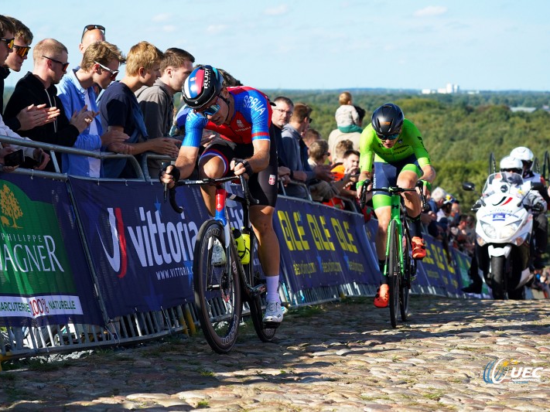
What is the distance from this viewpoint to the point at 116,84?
9316 millimetres

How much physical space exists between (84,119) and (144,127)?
0.82m

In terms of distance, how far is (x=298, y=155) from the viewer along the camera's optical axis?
1325 centimetres

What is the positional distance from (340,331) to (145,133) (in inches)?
106

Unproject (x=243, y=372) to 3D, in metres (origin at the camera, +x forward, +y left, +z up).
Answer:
(6.62, 0.22, -1.15)

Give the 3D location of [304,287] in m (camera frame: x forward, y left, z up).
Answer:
(11.98, -0.37, -1.01)

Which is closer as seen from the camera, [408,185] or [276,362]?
[276,362]

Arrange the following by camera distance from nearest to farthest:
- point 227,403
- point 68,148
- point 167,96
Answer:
point 227,403
point 68,148
point 167,96

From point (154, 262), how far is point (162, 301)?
1.19 feet

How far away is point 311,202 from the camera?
44.0ft

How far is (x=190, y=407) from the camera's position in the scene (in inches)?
212

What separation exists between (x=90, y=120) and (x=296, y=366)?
10.2ft

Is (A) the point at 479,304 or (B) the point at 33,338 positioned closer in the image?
(B) the point at 33,338

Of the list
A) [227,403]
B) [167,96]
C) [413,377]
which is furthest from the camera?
[167,96]

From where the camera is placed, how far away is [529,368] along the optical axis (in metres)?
7.17

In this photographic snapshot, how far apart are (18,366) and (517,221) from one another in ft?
33.4

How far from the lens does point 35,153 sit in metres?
7.22

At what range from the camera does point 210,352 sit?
766cm

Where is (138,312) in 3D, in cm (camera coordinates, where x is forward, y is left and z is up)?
(822, 116, -91)

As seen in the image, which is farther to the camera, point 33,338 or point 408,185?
point 408,185

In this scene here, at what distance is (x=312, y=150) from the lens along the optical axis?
48.2 feet

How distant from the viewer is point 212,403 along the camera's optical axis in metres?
5.53

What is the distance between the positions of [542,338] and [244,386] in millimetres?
3959
